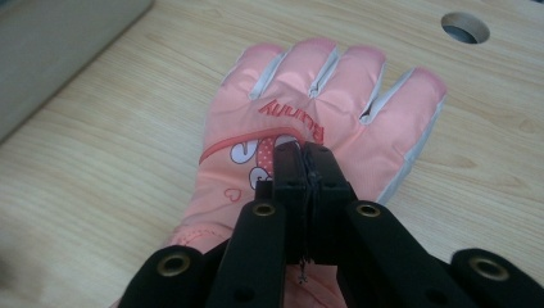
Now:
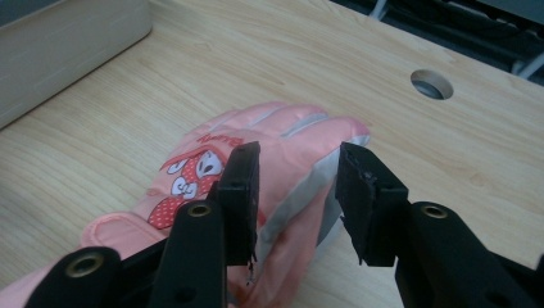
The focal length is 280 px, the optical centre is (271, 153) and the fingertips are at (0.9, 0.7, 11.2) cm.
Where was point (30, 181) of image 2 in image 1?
[60, 177]
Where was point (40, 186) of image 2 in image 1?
[72, 182]
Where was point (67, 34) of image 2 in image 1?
[69, 12]
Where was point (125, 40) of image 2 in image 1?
[128, 14]
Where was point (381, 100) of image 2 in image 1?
[413, 52]
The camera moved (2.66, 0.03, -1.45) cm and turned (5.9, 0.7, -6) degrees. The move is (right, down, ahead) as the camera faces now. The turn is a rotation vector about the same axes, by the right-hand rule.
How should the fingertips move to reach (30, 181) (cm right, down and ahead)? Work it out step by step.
Match in image 1: (60, 177)
Lens distortion: small, but the shift is too small to rely on once the turn is undone
Estimated depth ≈ 20.5 cm
Right of the camera ≈ -17.9 cm
Down from the camera ≈ 2.1 cm
From the fingertips = (right, down, depth) - fingertips = (-17.9, 2.1, 20.5) - (0.9, 0.7, 11.2) = (-18.8, 1.4, 9.3) cm
Between the fingers? no
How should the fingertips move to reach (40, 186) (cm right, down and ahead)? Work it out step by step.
Match in image 1: (72, 182)
Lens distortion: small
Without the rotation = (72, 182) rotated by (-5.9, -0.7, 6) degrees = (61, 190)
Shift in x = 61 - 40 = 21 px
Pixels from centre = 61 - 271 = -210 px
Depth = (focal length * move right - pixels from centre * move ahead) / shift = (280 * 2.66 - (-210) * (-1.45)) / 21 = (744.8 - 304.5) / 21 = 440.3 / 21 = 21.0 cm
Right of the camera ≈ -17.5 cm
Down from the camera ≈ 2.5 cm
From the fingertips = (right, down, depth) - fingertips = (-17.5, 2.5, 21.0) - (0.9, 0.7, 11.2) = (-18.4, 1.8, 9.8) cm
Between the fingers? no
